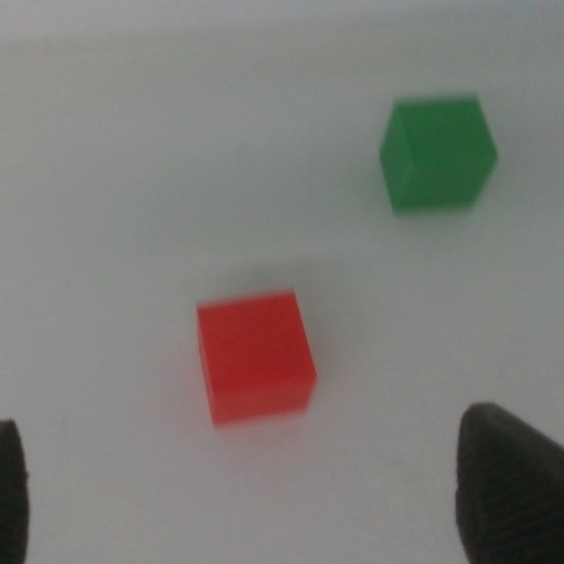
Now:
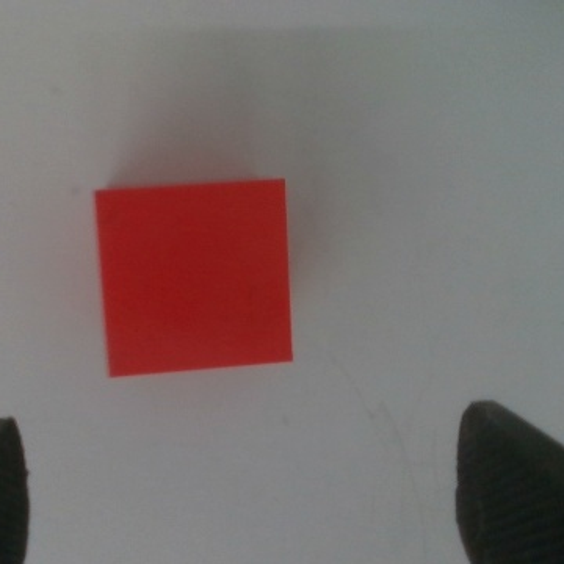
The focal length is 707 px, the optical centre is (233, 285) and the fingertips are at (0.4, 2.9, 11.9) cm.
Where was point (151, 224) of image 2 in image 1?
[227, 317]
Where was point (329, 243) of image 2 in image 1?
[337, 360]
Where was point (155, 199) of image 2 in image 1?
[228, 306]
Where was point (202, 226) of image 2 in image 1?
[254, 313]
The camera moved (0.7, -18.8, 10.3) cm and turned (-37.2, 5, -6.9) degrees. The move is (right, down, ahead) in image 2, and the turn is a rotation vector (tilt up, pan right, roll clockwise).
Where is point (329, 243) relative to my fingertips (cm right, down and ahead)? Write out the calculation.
Match in image 1: (337, 360)
Lens distortion: small
Without the rotation = (337, 360) rotated by (37.2, -5, 6.9) degrees = (304, -128)
Shift in y = -128 − 243 = -371 px
Pixels from centre = -128 − 285 = -413 px
Depth = (focal length × move down − pixels from centre × move ahead) ÷ shift = (707 × (-18.8) − (-413) × 10.3) ÷ (-371) = (-13291.6 − (-4253.9)) ÷ (-371) = -9037.7 ÷ (-371) = 24.4 cm
Right of the camera = (x − centre x) × depth ÷ focal length = (329 − 233) × 24.4 ÷ 707 = 3.3 cm
Down from the camera = (y − centre y) × depth ÷ focal length = (243 − 285) × 24.4 ÷ 707 = -1.4 cm
Offset = (right, down, depth) − fingertips = (3.3, -1.4, 24.4) − (0.4, 2.9, 11.9) = (2.9, -4.3, 12.5) cm
Would the fingertips close on that exact spot? no
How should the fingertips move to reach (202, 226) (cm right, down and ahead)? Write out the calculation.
Match in image 1: (254, 313)
Lens distortion: small
Without the rotation = (254, 313) rotated by (37.2, -5, 6.9) degrees = (216, -209)
Shift in y = -209 − 226 = -435 px
Pixels from centre = -209 − 285 = -494 px
Depth = (focal length × move down − pixels from centre × move ahead) ÷ shift = (707 × (-18.8) − (-494) × 10.3) ÷ (-435) = (-13291.6 − (-5088.2)) ÷ (-435) = -8203.4 ÷ (-435) = 18.9 cm
Right of the camera = (x − centre x) × depth ÷ focal length = (202 − 233) × 18.9 ÷ 707 = -0.8 cm
Down from the camera = (y − centre y) × depth ÷ focal length = (226 − 285) × 18.9 ÷ 707 = -1.6 cm
Offset = (right, down, depth) − fingertips = (-0.8, -1.6, 18.9) − (0.4, 2.9, 11.9) = (-1.2, -4.5, 7.0) cm
Would the fingertips close on that exact spot? no
